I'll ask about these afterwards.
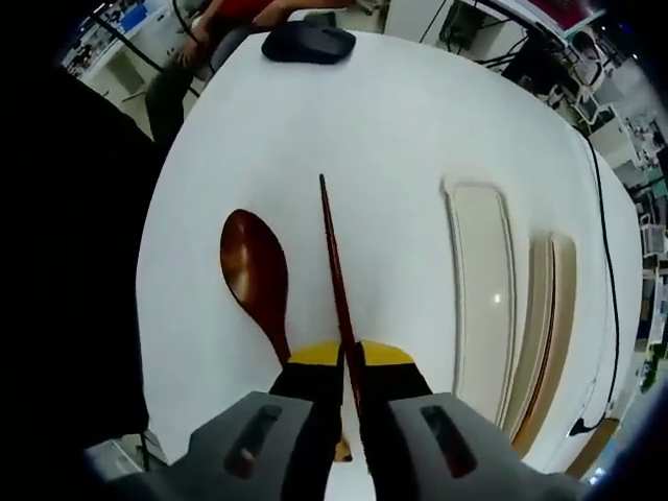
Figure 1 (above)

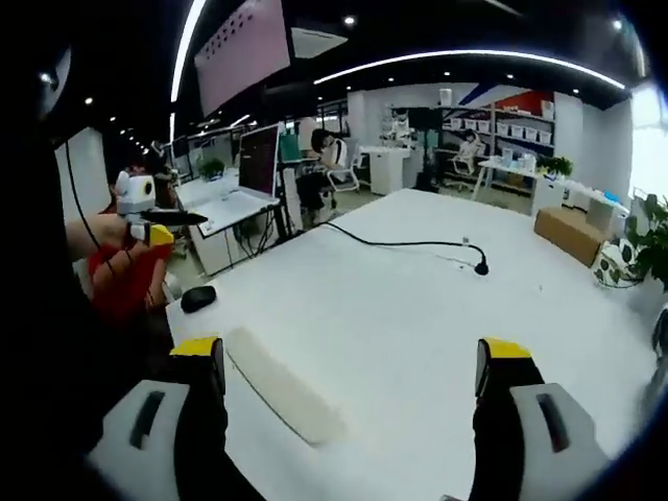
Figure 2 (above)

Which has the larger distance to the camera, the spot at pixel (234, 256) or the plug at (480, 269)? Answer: spot at pixel (234, 256)
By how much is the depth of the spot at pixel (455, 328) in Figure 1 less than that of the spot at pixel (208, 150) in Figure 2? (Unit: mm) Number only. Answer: 3342
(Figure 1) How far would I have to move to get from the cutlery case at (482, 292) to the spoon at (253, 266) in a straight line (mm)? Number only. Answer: 149
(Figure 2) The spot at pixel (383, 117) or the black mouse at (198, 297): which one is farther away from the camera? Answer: spot at pixel (383, 117)
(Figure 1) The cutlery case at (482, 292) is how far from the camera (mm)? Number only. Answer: 131
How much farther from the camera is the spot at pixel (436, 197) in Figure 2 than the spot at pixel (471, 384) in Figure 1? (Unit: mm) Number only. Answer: 868
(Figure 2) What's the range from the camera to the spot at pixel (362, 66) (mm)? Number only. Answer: 3696
